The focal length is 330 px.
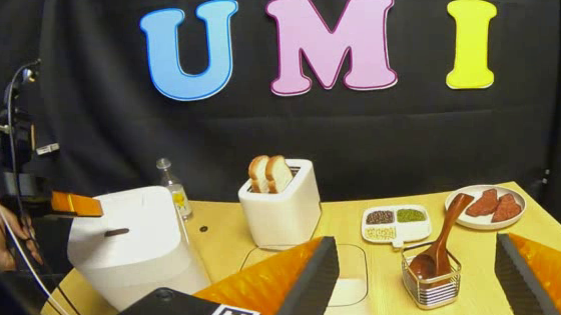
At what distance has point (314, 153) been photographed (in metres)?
0.921

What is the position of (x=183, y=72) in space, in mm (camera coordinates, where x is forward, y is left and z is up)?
(878, 298, 252)

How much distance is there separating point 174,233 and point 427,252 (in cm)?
40.8

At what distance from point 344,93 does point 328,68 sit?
89 millimetres

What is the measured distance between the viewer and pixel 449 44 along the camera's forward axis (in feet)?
2.434

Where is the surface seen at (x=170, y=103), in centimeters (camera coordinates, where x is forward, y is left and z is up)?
(92.7, 34.6, 16.0)

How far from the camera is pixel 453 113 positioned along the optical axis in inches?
32.10

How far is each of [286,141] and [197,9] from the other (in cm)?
49.6

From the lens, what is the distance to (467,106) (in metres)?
0.800

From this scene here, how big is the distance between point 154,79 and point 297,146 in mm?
493

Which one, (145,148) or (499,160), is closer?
(499,160)

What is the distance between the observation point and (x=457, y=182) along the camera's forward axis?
0.898 meters

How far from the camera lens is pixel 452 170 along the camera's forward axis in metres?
0.883

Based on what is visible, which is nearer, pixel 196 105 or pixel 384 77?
pixel 384 77

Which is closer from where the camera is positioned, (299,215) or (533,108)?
(299,215)

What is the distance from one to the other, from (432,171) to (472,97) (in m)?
0.287

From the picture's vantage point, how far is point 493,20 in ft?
2.267

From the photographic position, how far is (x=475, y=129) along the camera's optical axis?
82.3 centimetres

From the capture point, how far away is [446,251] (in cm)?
43.9

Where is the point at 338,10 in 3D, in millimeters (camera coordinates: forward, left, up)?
(758, -130, 438)

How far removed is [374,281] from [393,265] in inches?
2.37
